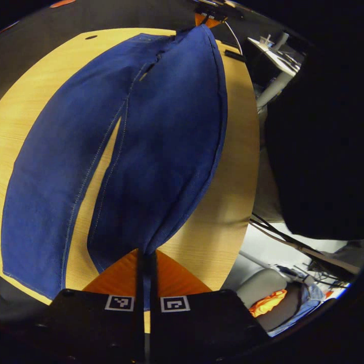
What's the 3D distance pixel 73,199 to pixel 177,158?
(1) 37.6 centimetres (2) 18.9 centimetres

2

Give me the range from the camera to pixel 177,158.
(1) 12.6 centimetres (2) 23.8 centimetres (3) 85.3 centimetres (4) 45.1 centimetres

2

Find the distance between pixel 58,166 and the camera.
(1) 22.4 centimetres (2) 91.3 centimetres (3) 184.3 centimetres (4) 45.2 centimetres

1

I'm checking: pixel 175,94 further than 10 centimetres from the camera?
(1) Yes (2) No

1

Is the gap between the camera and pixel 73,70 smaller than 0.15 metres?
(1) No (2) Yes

1

